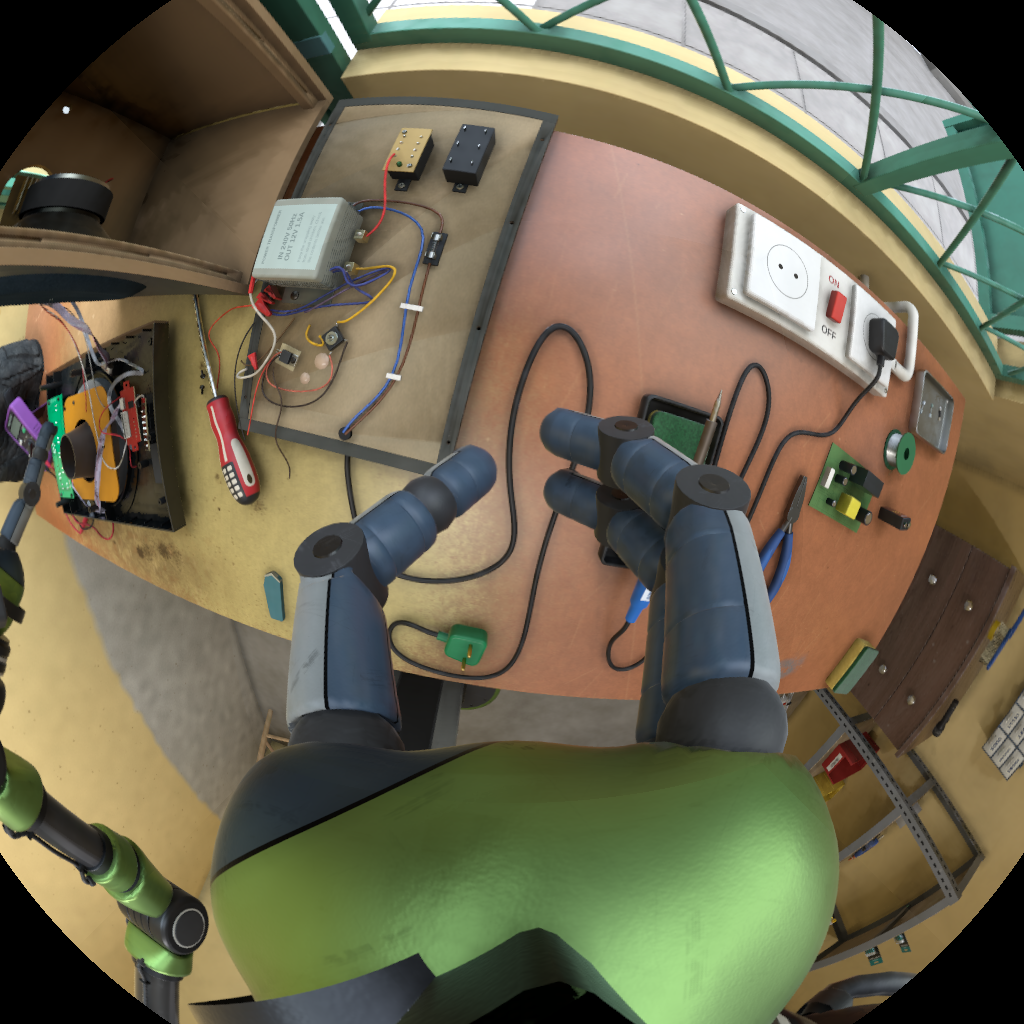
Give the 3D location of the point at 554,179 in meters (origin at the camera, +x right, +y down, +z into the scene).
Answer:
(0.035, -0.271, 0.215)

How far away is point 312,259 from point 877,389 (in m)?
0.536

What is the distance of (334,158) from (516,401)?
0.282 meters

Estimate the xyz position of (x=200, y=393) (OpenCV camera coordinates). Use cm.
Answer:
(-31.5, -12.0, 26.8)

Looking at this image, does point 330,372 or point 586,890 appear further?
point 330,372

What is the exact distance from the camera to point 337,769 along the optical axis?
0.034 m

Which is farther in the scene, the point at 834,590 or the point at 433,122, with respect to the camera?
the point at 834,590

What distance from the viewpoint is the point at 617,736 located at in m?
1.523

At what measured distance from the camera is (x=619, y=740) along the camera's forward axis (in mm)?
1537

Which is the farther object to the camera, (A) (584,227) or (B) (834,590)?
(B) (834,590)

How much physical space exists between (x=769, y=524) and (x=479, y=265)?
1.186ft

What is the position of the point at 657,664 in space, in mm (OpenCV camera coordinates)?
(30, 31, 68)

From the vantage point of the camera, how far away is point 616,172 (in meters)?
0.210

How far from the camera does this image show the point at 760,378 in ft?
0.889

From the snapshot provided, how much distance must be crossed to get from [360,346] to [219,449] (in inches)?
6.55

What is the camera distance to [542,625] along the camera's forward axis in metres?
0.355

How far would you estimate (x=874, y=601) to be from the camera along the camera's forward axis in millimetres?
369

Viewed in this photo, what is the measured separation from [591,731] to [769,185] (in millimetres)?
1894

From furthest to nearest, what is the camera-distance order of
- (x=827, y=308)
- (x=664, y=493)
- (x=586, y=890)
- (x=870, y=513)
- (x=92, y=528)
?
(x=92, y=528), (x=870, y=513), (x=827, y=308), (x=664, y=493), (x=586, y=890)

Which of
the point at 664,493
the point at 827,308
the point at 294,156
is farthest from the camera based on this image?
the point at 827,308

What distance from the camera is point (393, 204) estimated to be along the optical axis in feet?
0.687

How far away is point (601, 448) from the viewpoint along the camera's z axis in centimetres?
9.9

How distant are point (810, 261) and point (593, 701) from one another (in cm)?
160.3
